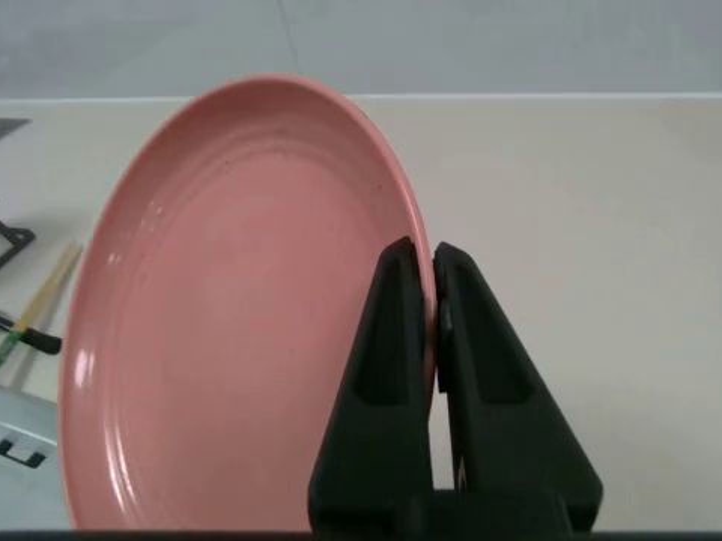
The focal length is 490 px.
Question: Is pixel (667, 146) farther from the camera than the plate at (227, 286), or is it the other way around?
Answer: pixel (667, 146)

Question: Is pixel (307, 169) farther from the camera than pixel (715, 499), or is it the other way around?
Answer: pixel (715, 499)

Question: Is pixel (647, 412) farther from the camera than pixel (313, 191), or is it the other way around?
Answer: pixel (647, 412)

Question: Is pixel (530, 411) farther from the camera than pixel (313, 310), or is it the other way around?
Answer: pixel (313, 310)

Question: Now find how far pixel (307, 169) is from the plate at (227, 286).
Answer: 50mm

